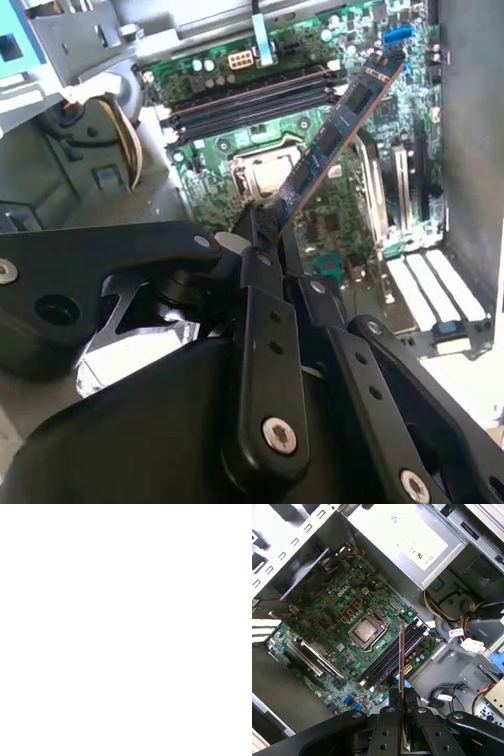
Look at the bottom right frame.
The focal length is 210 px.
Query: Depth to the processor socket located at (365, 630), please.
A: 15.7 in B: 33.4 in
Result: A
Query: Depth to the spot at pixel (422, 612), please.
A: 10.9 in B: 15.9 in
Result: B
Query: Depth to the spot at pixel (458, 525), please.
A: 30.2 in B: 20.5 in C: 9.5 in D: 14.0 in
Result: C
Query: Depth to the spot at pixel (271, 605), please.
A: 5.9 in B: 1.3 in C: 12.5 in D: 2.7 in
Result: C
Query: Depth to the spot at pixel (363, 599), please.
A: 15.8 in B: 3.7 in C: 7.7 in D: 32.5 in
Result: A
